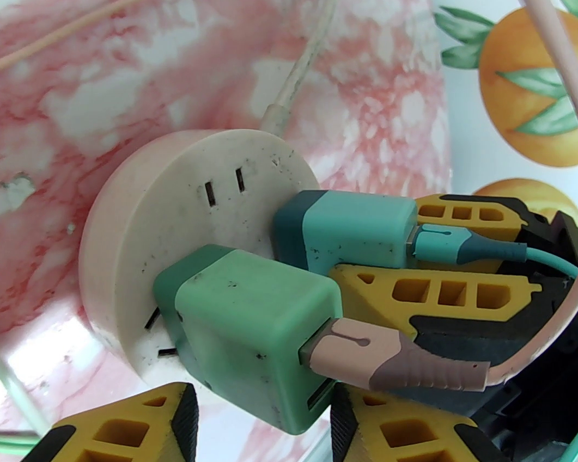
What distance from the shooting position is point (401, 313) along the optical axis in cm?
8.9

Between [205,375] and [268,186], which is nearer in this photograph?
[205,375]

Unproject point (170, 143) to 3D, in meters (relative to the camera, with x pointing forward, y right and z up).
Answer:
(0.104, -0.035, 0.026)

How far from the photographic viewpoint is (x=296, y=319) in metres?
0.073

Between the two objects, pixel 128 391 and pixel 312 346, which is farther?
pixel 128 391

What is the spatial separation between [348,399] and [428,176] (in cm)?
39.4

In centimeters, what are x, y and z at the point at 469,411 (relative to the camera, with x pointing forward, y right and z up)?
(8.7, 5.4, -5.3)

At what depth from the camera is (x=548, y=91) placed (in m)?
0.435

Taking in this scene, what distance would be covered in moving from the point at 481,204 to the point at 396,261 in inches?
1.93

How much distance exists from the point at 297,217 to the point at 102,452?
0.089m

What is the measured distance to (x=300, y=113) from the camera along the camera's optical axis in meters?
0.199

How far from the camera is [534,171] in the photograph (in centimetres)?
51.5

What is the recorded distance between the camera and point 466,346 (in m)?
0.077

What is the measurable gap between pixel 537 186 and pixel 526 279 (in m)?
0.577

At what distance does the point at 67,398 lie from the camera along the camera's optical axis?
108 millimetres

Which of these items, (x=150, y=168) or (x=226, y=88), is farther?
(x=226, y=88)

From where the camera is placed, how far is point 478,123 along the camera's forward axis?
0.539 meters
